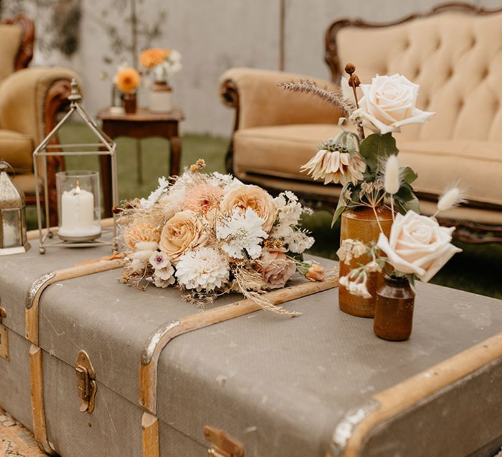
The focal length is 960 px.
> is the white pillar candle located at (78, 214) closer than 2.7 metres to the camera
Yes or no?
yes
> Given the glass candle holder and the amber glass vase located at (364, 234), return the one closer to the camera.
the amber glass vase
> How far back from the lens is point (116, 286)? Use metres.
1.54 metres
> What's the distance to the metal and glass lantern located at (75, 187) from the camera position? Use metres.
1.80 metres
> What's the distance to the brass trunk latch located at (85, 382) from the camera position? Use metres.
1.45 metres
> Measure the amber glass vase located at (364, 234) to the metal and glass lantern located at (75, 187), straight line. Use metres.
0.64 metres
